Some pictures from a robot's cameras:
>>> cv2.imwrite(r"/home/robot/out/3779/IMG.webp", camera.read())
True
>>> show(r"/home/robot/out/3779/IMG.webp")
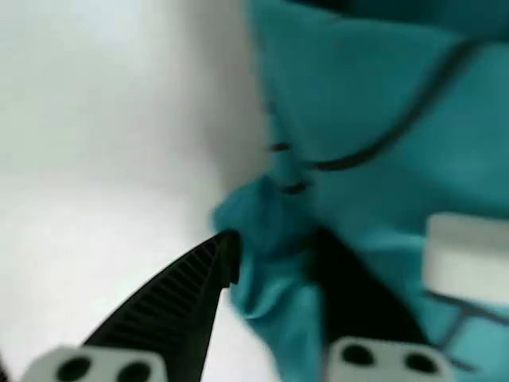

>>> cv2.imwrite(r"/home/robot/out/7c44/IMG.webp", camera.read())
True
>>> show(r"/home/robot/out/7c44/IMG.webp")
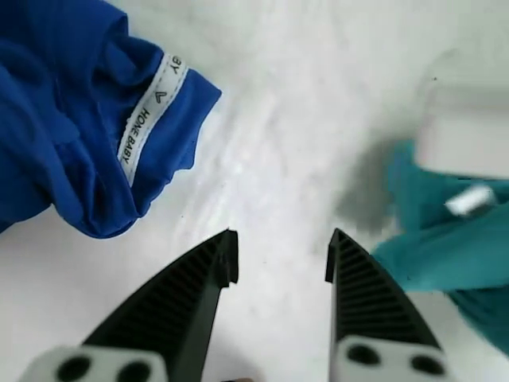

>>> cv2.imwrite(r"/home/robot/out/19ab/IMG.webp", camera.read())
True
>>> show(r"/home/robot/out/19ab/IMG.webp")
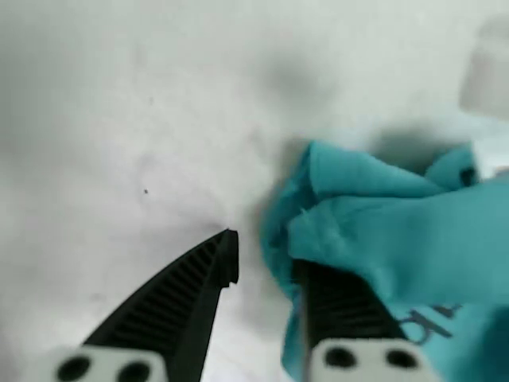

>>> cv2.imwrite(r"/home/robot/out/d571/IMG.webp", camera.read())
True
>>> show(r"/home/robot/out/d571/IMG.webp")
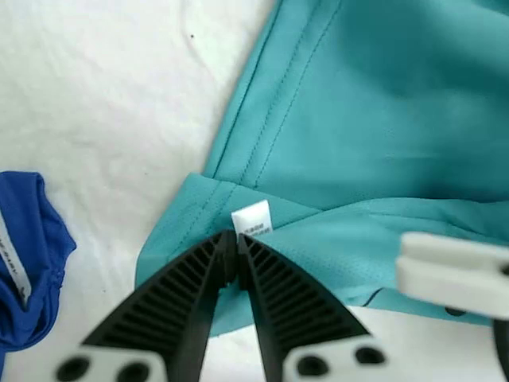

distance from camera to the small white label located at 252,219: 158 millimeters
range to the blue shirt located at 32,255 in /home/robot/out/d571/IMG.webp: 166 millimeters
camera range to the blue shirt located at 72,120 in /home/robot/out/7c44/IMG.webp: 143 millimeters
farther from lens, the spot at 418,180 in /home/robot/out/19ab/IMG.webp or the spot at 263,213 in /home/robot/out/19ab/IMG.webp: The spot at 263,213 in /home/robot/out/19ab/IMG.webp
